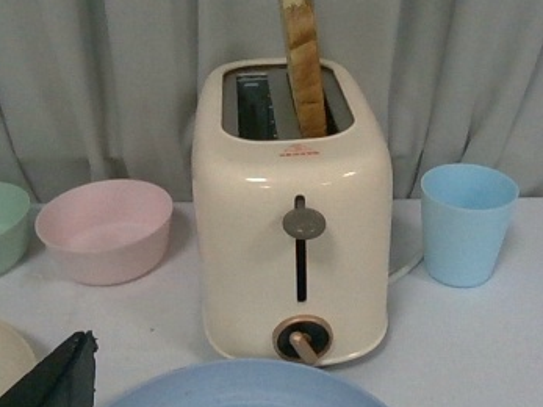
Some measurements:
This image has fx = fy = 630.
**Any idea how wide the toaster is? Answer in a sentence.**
It's about 4.7 in across.

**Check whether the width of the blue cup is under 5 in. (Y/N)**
Y

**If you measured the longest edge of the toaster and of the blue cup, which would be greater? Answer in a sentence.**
The toaster is larger.

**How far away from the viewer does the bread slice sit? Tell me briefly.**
16.0 in, roughly.

